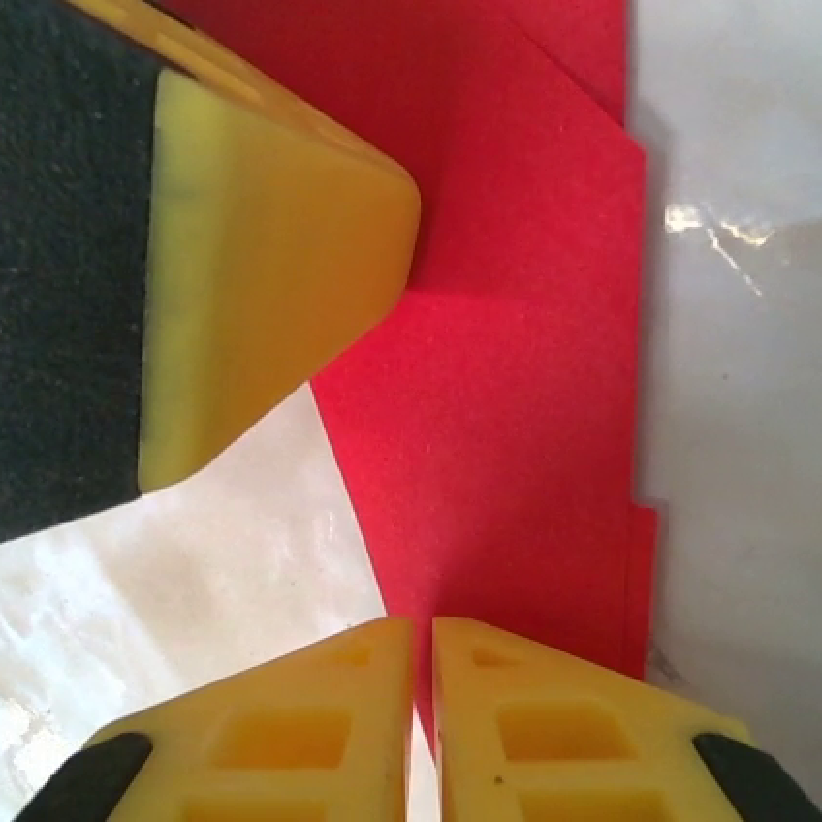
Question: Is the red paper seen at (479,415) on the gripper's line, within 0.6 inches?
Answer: No

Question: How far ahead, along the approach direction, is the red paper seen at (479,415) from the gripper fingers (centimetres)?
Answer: The approach depth from the fingertips to the red paper seen at (479,415) is about 1.1 centimetres.

